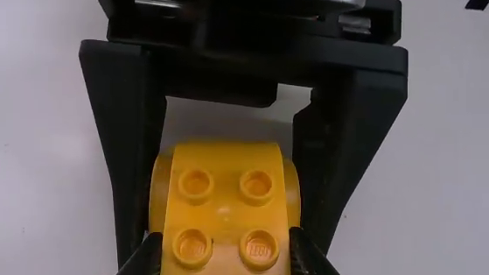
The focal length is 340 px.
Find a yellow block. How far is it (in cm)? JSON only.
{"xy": [225, 208], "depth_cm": 9.0}
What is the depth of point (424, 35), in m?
0.23
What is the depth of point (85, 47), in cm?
10.3
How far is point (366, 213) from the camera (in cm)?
15.6
